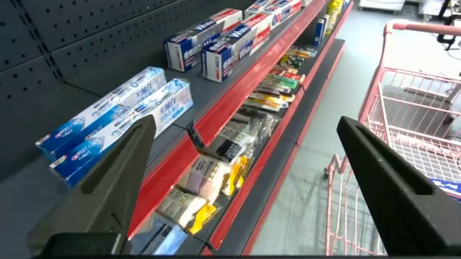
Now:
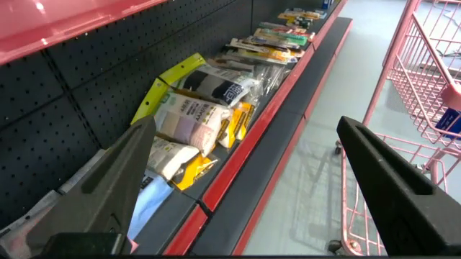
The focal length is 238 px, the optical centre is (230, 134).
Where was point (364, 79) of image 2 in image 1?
[353, 102]
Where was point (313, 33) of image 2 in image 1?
[303, 75]
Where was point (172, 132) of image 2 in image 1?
[184, 184]
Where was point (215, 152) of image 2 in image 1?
[218, 200]
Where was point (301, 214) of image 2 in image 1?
[292, 236]
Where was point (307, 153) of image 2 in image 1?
[299, 177]
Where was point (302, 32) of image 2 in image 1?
[294, 73]
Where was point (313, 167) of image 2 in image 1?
[304, 191]
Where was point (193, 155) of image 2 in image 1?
[201, 205]
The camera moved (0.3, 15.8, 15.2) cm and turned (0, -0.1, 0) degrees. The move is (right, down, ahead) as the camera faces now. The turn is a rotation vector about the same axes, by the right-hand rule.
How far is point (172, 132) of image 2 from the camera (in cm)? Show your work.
Match in image 1: (184, 184)
Lens distortion: small
Without the rotation = (184, 184) rotated by (0, 0.1, 0) degrees = (184, 184)
Parallax in y = 184 − 132 = 52 px
Pixels from centre = 184 − 134 = 50 px
Depth = (focal length × move down − pixels from centre × move ahead) / parallax = (238 × 15.8 − 50 × 15.2) / 52 = (3760.4 − 760) / 52 = 3000.4 / 52 = 57.7 cm
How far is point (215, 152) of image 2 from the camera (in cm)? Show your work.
Match in image 1: (218, 200)
Lens distortion: small
Without the rotation = (218, 200) rotated by (0, 0.1, 0) degrees = (218, 200)
Parallax in y = 200 − 152 = 48 px
Pixels from centre = 200 − 134 = 66 px
Depth = (focal length × move down − pixels from centre × move ahead) / parallax = (238 × 15.8 − 66 × 15.2) / 48 = (3760.4 − 1003.2) / 48 = 2757.2 / 48 = 57.4 cm
